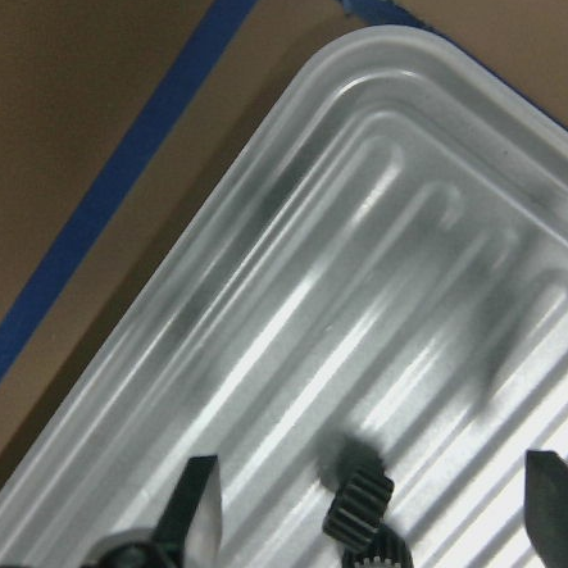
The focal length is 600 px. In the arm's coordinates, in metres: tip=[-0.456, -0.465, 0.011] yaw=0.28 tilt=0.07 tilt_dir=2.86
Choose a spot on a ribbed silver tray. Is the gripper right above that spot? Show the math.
Ribbed silver tray: at (401, 208)
Going straight down, the gripper lands at: (369, 461)
Gap right in the image ≈ 0.010 m
Gap up in the image ≈ 0.072 m
Image right, in the arm's axes = (cos(yaw), sin(yaw)) = (cos(0.28), sin(0.28)) = (0.961, 0.276)
Image up, in the arm's axes = (-sin(yaw), cos(yaw)) = (-0.276, 0.961)
Move = gap right × image right + gap up × image up = 0.010 × (0.961, 0.276) + 0.072 × (-0.276, 0.961) = (-0.010, 0.072) m
New position = tip + move = (-0.456, -0.465) + (-0.010, 0.072) = (-0.466, -0.393) m
Length of the move = √((-0.010)² + 0.072²) = 0.073 m
Lined up (within 0.02 m)? 0.073 ≥ 0.02, so no
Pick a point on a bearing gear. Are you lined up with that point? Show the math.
Bearing gear: at (358, 507)
Going straight down, the gripper lands at: (369, 461)
Gap right in the image ≈ -0.003 m
Gap up in the image ≈ -0.010 m
Image right, in the arm's axes = (cos(yaw), sin(yaw)) = (cos(0.28), sin(0.28)) = (0.961, 0.276)
Image up, in the arm's axes = (-sin(yaw), cos(yaw)) = (-0.276, 0.961)
Move = gap right × image right + gap up × image up = -0.003 × (0.961, 0.276) + (-0.010) × (-0.276, 0.961) = (0.000, -0.010) m
New position = tip + move = (-0.456, -0.465) + (0.000, -0.010) = (-0.456, -0.475) m
Length of the move = √(0.000² + (-0.010)²) = 0.010 m
Lined up (within 0.02 m)? 0.010 < 0.02, so yes
